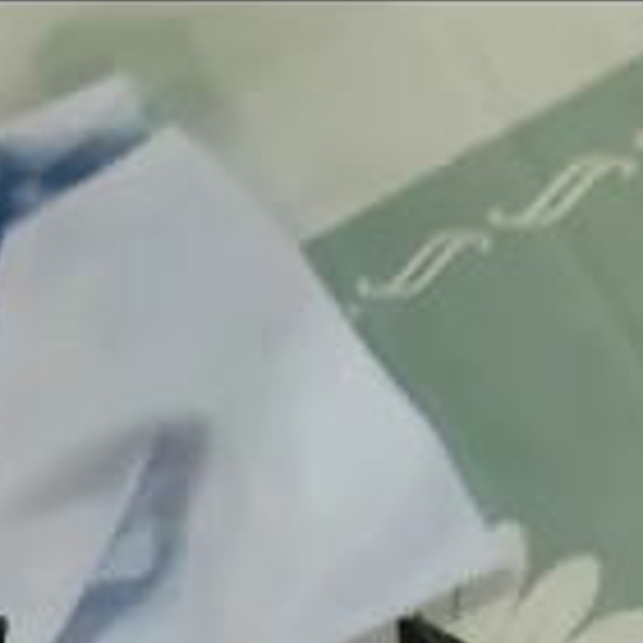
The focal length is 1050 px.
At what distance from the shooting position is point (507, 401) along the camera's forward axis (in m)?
0.275

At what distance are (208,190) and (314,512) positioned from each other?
0.298ft

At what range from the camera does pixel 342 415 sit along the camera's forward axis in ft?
0.920

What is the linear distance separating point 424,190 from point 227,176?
5.1cm

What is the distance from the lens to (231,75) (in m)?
0.275

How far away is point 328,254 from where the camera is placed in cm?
27.7

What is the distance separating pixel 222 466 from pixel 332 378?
0.135ft

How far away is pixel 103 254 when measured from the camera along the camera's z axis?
28.7 cm

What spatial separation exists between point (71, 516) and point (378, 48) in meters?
0.154

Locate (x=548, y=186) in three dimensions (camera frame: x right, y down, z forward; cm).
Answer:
(5.3, -3.2, 26.4)

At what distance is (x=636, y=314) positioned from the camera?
26.5 cm

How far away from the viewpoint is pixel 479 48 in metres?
0.262

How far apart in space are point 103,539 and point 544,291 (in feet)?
0.462

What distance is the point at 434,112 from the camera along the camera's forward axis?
0.874ft

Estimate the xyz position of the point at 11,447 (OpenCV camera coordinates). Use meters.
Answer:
(-0.090, 0.036, 0.299)

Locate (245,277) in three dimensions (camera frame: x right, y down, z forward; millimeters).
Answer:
(-20, -12, 280)

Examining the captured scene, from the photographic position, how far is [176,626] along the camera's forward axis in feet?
0.989

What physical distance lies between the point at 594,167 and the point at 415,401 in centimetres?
7.1
